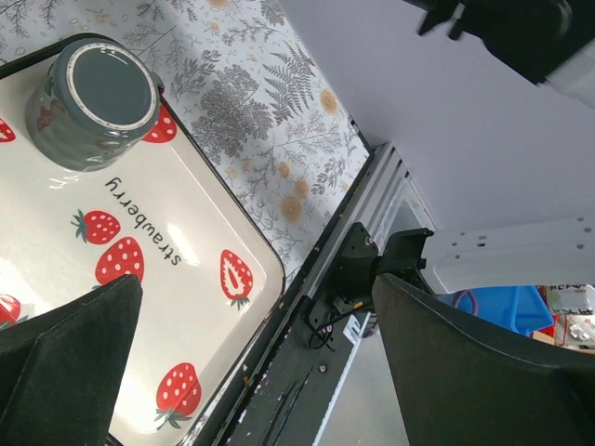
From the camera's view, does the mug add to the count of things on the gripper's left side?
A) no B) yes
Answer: B) yes
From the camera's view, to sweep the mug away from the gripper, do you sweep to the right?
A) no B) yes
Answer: A) no
